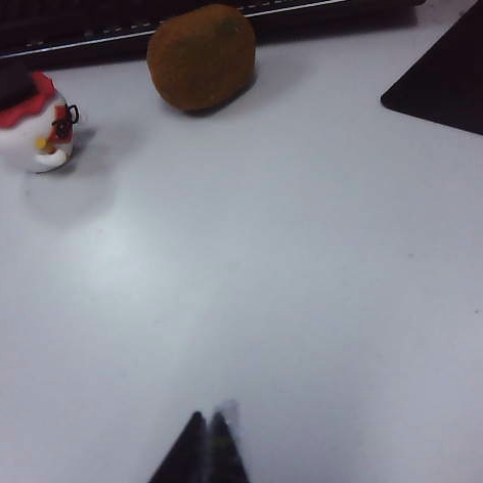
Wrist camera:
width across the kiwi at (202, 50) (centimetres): 6.9
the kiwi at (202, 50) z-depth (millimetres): 275
